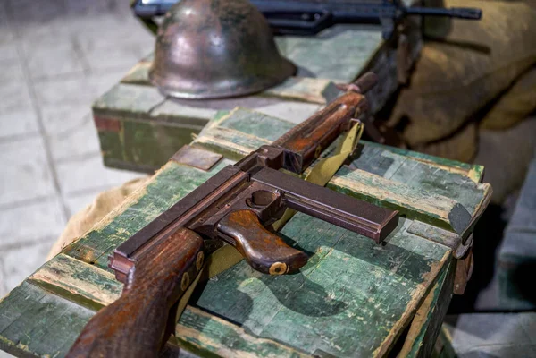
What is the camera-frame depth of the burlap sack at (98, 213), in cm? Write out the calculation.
Edges: (47, 260), (147, 176)
Physical size across the line of sight ≈ 42.3 cm
Size in pixels = √((147 - 47)² + (260 - 176)²) = 131 px
Focal length ≈ 610 px
Distance = focal length × physical size / size in pixels = 610 × 42.3 / 131 = 197.0 cm
